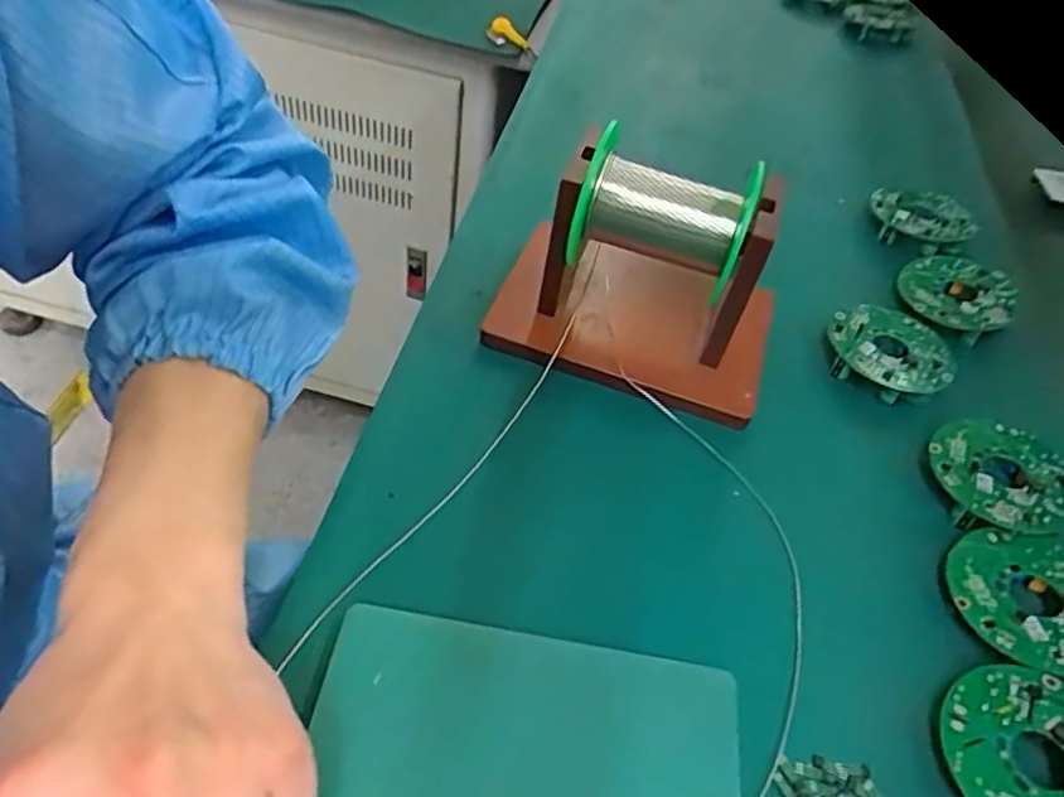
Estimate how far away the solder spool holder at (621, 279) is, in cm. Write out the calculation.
Edges: (483, 318), (756, 407)
Physical size ≈ 14.2 cm
Apparent size = √((756 − 483)² + (407 − 318)²) = 287 px
Focal length ≈ 740 px
Distance from the camera = focal length × physical size ÷ apparent size = 740 × 14.2 ÷ 287 = 36.6 cm
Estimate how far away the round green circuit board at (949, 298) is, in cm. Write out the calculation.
Edges: (897, 274), (1015, 313)
Physical size ≈ 7.1 cm
Apparent size = √((1015 − 897)² + (313 − 274)²) = 124 px
Distance from the camera = focal length × physical size ÷ apparent size = 740 × 7.1 ÷ 124 = 42.4 cm
